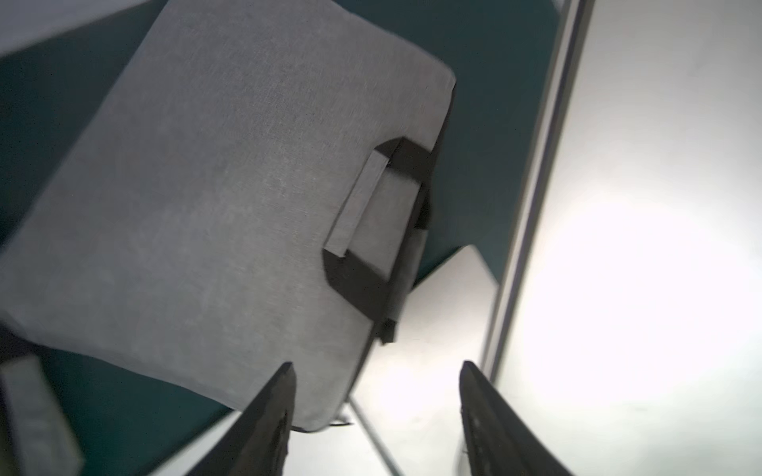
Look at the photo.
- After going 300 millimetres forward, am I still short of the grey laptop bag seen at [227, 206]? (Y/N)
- N
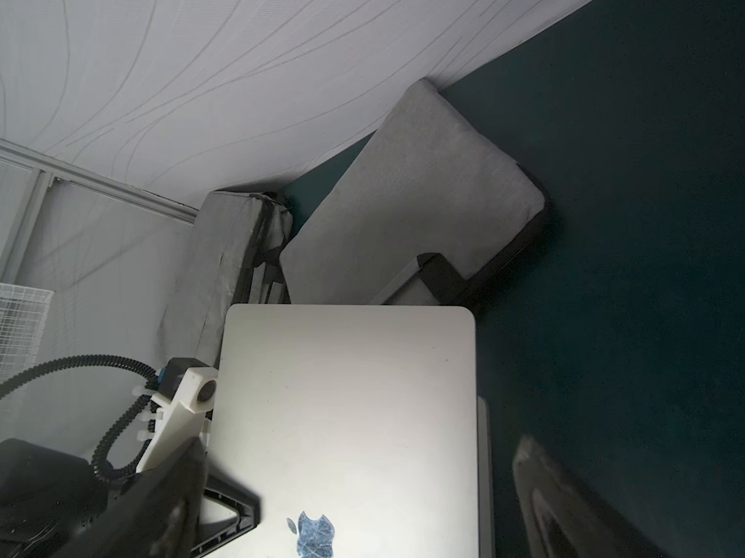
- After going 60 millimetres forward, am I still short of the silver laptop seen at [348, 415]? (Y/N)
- Y
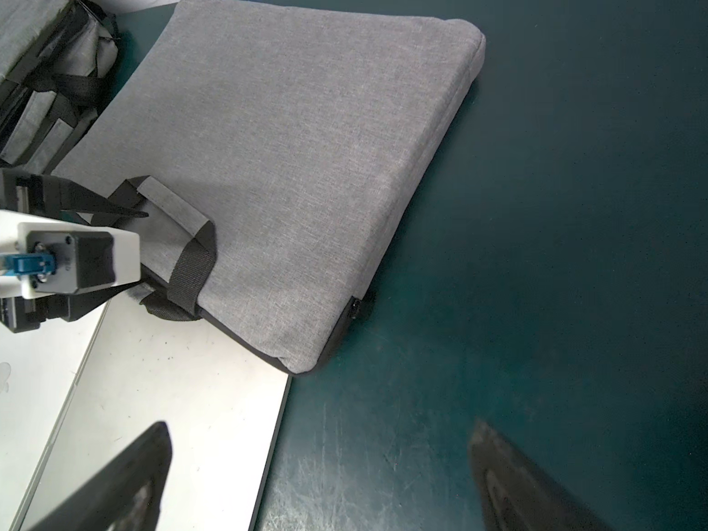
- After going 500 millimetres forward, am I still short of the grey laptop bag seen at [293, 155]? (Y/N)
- N
